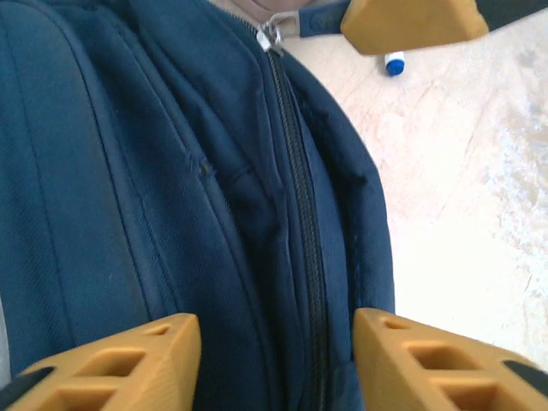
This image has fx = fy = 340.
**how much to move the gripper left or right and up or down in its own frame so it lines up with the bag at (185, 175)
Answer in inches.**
Shift 1.1 inches to the left and 1.3 inches up.

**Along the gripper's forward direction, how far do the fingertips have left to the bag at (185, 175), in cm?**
3.3 centimeters forward.

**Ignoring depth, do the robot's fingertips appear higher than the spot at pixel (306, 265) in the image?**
No.

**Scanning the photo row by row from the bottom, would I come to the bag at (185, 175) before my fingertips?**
No.

